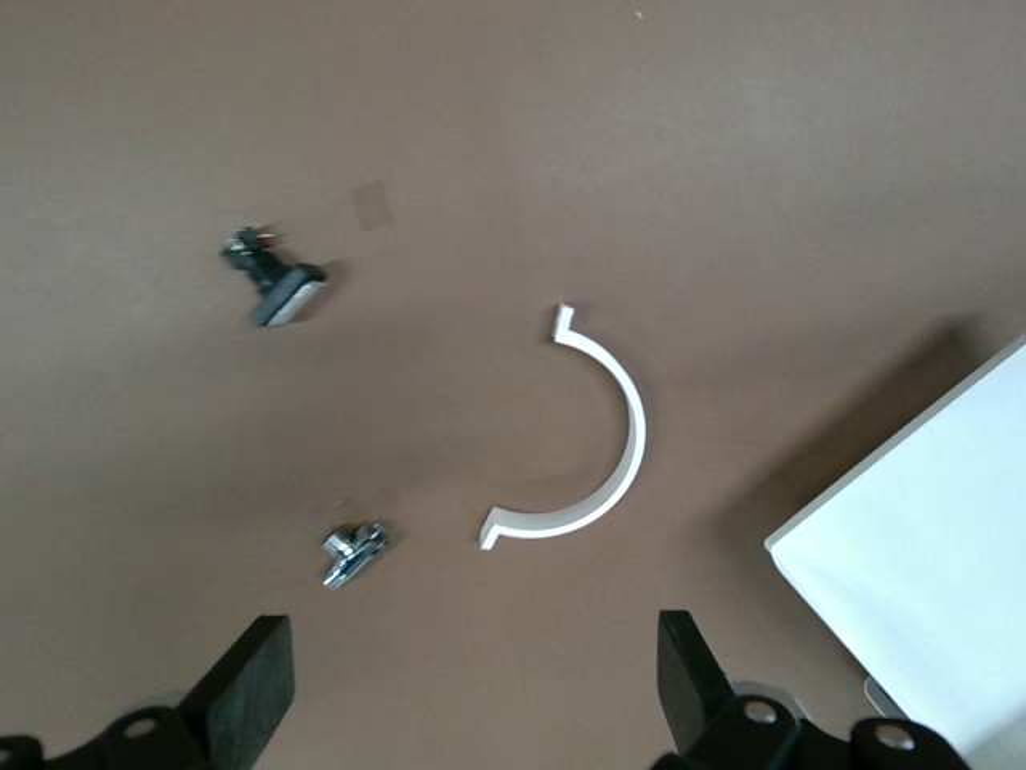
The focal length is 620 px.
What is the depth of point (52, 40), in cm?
39.1
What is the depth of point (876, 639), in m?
0.443
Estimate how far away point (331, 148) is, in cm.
41.3
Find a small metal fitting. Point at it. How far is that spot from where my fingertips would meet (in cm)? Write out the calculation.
Where the fingertips would meet: pixel (478, 627), depth: about 16.4 cm
Small metal fitting: pixel (355, 554), depth: about 47.7 cm
Forward = object depth - fingertip depth = 47.7 - 16.4 = 31.3 cm
Right of the fingertips: about -11.5 cm
Down from the fingertips: about 6.2 cm
Straight-line distance = sqrt(forward^2 + right^2 + down^2) = sqrt(31.3^2 + (-11.5)^2 + 6.2^2) = 33.9 cm
